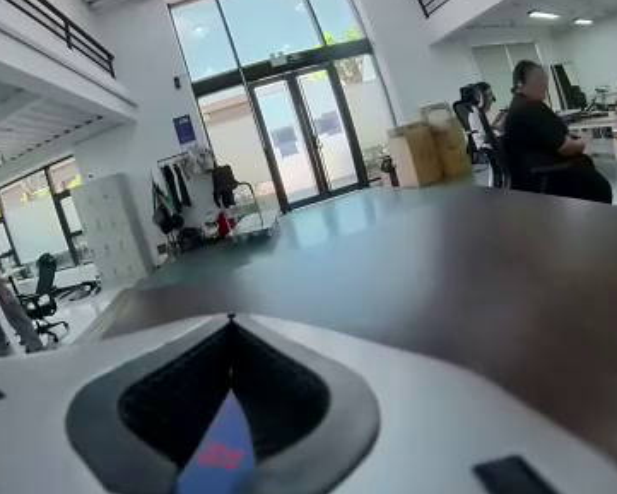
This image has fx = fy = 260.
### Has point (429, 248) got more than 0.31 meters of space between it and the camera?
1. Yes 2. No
1

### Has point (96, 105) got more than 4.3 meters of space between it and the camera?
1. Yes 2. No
2

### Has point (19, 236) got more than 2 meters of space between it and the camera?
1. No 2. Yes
2

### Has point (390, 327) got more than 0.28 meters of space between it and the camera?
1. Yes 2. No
1

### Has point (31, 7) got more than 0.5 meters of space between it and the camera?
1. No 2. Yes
2

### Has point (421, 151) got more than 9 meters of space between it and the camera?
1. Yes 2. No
2

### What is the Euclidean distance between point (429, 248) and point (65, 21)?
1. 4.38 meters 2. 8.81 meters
1

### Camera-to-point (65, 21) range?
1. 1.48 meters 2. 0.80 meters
1

